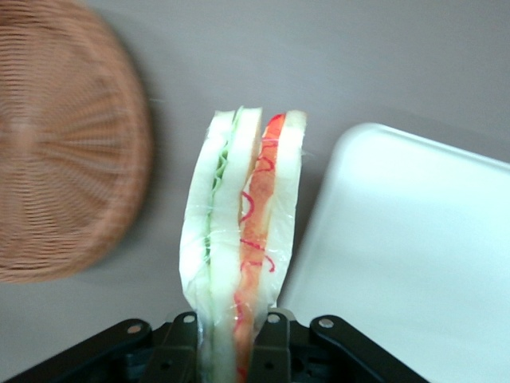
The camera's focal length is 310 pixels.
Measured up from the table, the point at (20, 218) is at 0.6 inches.
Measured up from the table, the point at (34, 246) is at 1.1 inches.
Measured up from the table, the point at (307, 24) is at 0.0 inches.
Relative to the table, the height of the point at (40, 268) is 2.0 inches.
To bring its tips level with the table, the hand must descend 6.7 inches.
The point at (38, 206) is 0.6 inches above the table.
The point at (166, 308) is 0.0 inches above the table.
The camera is 12.5 inches above the table.
